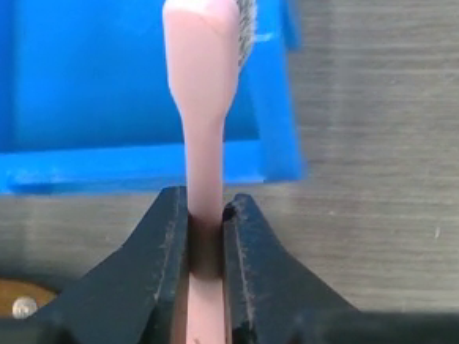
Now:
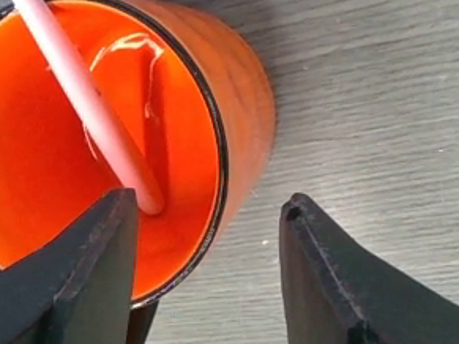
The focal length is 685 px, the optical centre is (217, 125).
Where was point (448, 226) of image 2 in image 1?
out of view
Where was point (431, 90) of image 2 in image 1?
out of view
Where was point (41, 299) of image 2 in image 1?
on the gripper
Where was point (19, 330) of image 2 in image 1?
on the gripper
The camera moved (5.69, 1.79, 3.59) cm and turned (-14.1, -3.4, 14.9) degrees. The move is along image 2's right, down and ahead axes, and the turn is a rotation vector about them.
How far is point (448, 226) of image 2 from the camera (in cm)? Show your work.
Same point in image 1: out of view, so can't triangulate
Depth ≈ 24.6 cm
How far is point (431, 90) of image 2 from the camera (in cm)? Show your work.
Same point in image 1: out of view, so can't triangulate
Depth ≈ 24.0 cm
